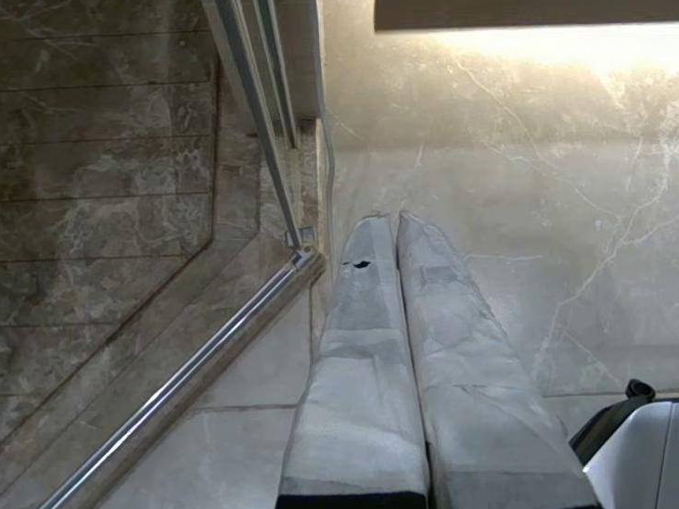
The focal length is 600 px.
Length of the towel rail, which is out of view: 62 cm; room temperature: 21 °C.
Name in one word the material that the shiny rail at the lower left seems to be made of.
metal
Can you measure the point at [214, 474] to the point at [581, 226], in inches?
12.3 in
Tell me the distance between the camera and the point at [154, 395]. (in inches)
15.6 in
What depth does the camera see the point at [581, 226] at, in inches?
17.4 in
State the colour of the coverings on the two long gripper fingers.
whitish grey
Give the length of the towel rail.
62 cm
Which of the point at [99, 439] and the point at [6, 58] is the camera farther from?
the point at [6, 58]
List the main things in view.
tiled surfaces, metal-edged frame, two wrapped gripper fingers
